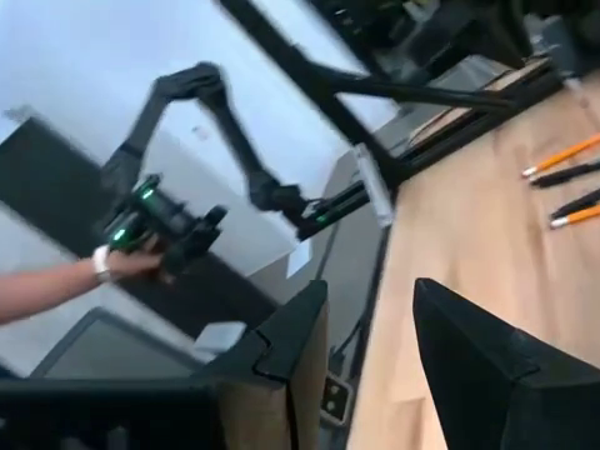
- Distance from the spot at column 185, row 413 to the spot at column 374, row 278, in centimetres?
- Roughly 56.7 cm.
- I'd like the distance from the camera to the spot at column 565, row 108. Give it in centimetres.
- Roughly 50.6 cm.
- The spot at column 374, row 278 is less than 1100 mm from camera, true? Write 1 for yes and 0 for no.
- 1
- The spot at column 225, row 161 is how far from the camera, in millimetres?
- Roughly 3150 mm.
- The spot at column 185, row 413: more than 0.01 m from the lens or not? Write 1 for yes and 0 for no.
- 1
